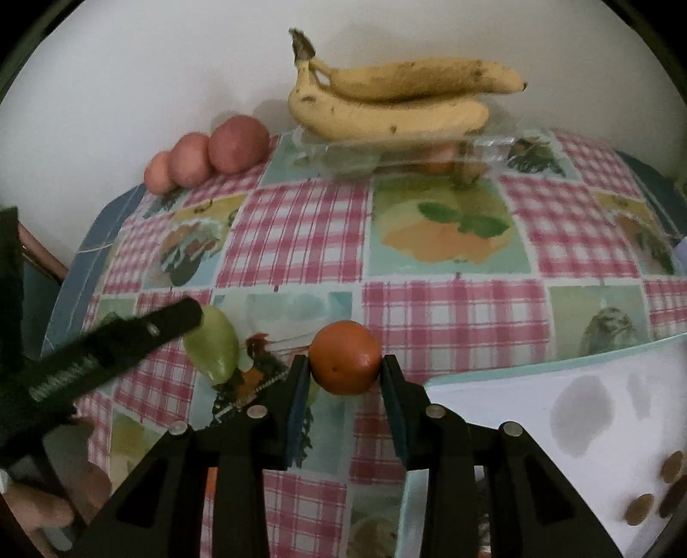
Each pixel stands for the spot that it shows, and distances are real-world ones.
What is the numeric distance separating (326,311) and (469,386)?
0.10 metres

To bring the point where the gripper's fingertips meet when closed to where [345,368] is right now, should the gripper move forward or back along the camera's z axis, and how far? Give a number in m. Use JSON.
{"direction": "back", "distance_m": 0.025}

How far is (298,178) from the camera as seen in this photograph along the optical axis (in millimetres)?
252

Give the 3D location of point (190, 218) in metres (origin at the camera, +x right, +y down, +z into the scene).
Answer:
(-0.179, -0.090, 0.266)

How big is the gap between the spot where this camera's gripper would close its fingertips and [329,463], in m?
0.06

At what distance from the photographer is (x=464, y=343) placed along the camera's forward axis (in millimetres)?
141

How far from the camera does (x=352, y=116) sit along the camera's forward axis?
0.537 feet

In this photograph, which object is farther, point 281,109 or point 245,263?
point 281,109

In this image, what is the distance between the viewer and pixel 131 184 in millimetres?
412

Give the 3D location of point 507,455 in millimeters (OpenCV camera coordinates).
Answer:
(44, 43, 51)

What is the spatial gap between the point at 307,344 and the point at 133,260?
0.28 meters

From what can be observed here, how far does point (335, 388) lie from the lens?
109 mm

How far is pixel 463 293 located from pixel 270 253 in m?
0.15

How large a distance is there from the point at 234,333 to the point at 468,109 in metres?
0.25

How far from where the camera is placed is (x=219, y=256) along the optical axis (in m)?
0.22

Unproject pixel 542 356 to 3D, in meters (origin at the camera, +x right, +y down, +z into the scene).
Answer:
(0.123, 0.038, 0.124)

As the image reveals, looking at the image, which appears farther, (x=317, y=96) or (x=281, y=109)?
(x=281, y=109)

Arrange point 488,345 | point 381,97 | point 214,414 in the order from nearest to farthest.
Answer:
point 488,345
point 214,414
point 381,97

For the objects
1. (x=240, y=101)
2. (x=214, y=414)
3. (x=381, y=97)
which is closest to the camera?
(x=214, y=414)

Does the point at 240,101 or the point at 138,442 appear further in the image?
the point at 240,101

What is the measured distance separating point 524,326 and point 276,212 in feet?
0.72

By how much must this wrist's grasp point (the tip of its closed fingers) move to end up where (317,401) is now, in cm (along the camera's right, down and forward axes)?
(-1.6, 2.8, 2.0)

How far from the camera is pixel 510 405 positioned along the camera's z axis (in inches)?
4.63

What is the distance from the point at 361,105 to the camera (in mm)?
173

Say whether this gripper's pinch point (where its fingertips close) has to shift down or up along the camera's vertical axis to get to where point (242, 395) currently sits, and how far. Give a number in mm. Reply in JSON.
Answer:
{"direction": "down", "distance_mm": 32}

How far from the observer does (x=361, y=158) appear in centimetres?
18.3

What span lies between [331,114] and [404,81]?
0.07 metres
